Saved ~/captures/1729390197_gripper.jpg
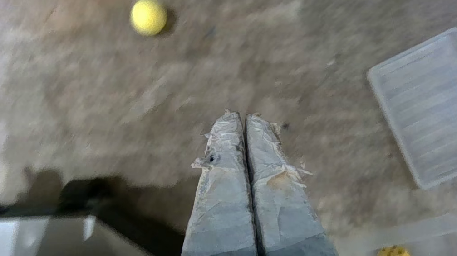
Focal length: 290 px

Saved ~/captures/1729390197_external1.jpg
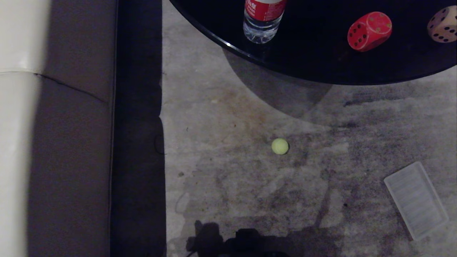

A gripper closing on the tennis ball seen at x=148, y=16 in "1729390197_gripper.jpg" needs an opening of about 66 mm.
